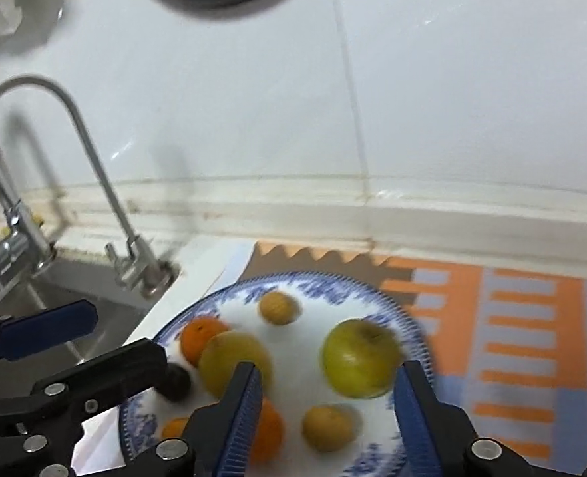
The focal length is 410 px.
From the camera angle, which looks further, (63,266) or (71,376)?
(63,266)

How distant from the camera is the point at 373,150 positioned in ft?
1.099

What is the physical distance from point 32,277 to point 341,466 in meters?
0.541

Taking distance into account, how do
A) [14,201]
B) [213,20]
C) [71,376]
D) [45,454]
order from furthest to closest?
[14,201] > [213,20] > [71,376] > [45,454]

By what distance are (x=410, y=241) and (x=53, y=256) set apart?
51.2 cm

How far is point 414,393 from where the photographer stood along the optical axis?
95 mm

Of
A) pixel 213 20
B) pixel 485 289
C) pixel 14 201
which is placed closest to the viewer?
pixel 485 289

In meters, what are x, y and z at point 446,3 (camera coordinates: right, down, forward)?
(0.101, -0.164, 0.236)

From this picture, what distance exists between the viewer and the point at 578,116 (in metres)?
0.237

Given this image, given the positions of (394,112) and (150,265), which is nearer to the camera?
(394,112)

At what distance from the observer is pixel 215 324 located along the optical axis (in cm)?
28.8

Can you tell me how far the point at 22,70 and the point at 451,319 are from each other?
61.2 cm

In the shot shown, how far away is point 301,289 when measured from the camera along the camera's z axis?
12.99 inches

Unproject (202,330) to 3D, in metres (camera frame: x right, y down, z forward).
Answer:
(-0.065, 0.064, 0.282)

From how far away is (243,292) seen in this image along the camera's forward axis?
342 millimetres

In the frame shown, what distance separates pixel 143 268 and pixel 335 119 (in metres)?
0.240

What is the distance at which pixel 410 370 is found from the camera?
105mm

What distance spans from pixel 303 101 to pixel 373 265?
15.1 cm

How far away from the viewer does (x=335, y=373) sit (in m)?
0.231

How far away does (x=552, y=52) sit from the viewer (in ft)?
0.724

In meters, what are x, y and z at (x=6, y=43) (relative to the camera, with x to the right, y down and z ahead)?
(-0.419, -0.285, 0.437)

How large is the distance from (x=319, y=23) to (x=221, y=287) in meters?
0.243

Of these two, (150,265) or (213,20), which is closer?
(213,20)
